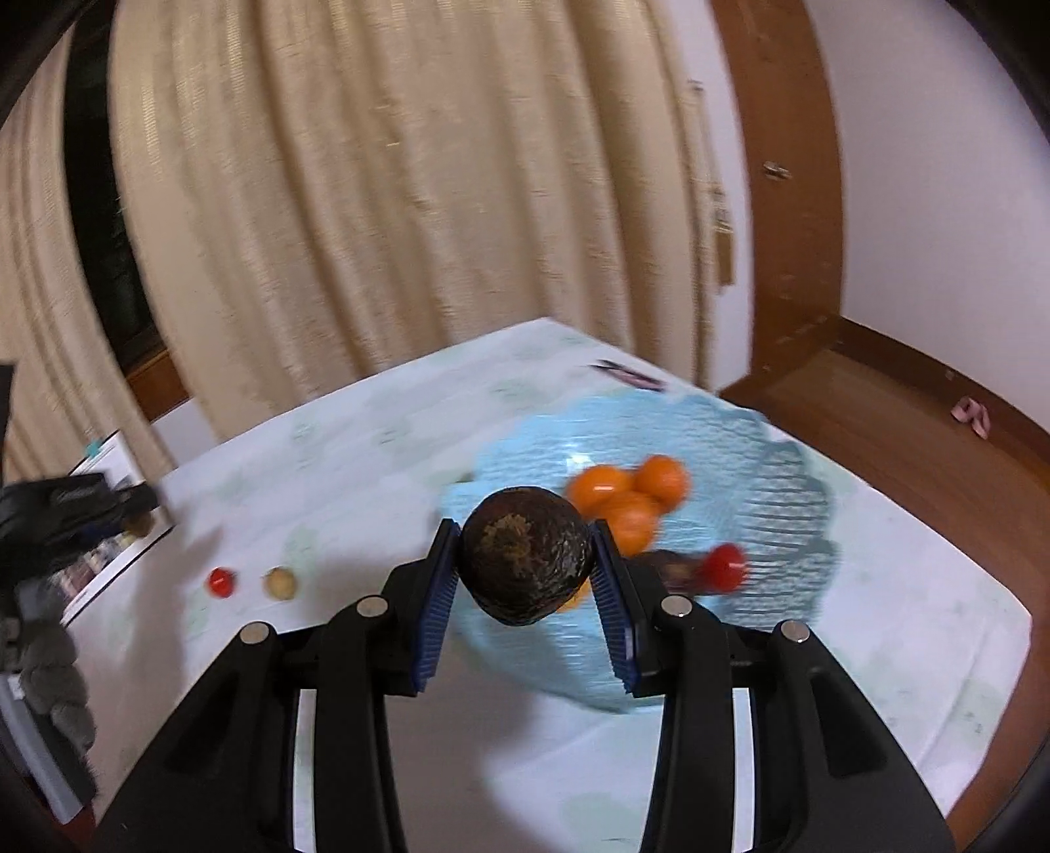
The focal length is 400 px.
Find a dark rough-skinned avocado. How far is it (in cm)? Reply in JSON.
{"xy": [526, 555], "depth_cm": 10.3}
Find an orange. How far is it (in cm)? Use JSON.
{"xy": [661, 478], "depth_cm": 23.6}
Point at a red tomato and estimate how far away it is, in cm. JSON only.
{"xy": [723, 569], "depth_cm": 18.3}
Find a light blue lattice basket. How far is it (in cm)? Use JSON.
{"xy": [756, 496], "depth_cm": 21.9}
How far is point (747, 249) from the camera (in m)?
1.138
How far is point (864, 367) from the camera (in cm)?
155.4
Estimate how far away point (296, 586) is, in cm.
26.1
